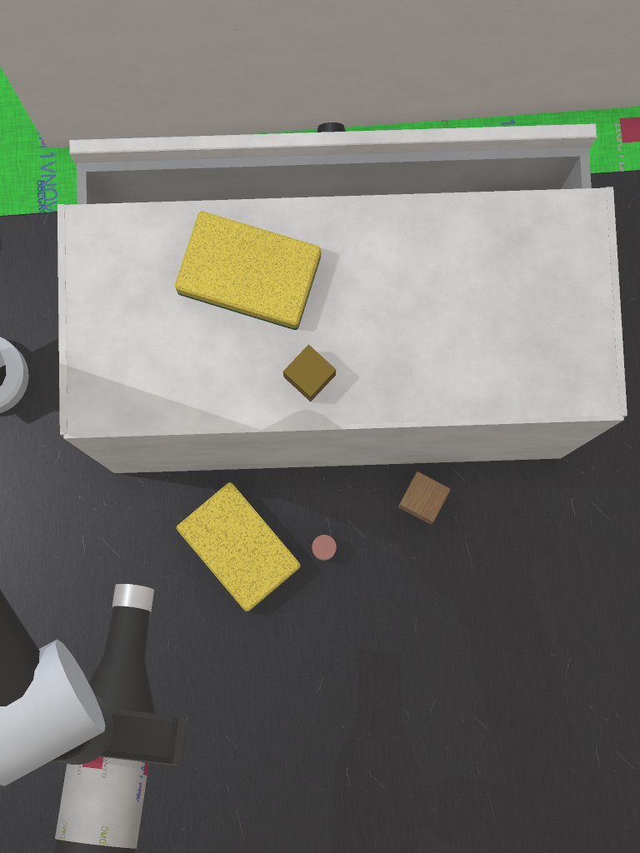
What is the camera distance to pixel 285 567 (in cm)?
143.5

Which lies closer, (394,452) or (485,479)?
(394,452)

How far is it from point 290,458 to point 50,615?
0.985 ft

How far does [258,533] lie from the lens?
143.9 centimetres

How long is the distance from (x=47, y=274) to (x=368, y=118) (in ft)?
3.14

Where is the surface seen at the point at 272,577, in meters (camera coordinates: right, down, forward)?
(-0.047, 0.150, 1.434)

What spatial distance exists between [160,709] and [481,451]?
1.357ft

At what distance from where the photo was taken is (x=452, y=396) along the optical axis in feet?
3.90

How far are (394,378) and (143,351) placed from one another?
0.682ft

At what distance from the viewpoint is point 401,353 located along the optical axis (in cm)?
119.4

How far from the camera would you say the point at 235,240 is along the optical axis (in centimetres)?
118.0

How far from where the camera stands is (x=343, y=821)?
144.4cm

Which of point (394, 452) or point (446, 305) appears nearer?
point (446, 305)

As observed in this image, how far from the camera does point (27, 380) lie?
1.49 m

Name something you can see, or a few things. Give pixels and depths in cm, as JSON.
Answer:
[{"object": "sponge", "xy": [247, 270], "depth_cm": 117.7}]

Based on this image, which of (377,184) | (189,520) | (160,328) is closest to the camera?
(160,328)

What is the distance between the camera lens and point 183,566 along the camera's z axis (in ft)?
4.84

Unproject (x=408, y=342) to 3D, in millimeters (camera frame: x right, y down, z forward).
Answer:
(73, -69, 1196)
